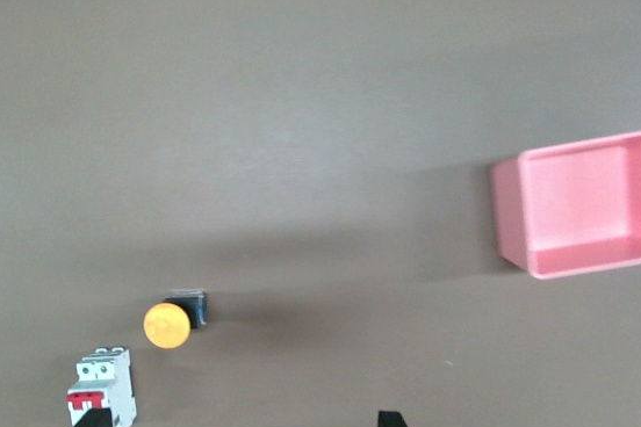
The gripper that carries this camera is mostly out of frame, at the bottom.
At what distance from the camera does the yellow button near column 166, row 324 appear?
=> roughly 381 mm
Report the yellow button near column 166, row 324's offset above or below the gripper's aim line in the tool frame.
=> 20 mm down
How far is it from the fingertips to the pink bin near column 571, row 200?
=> roughly 424 mm
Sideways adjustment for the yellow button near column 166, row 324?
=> 83 mm to the left
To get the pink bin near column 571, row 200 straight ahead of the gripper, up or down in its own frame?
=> up
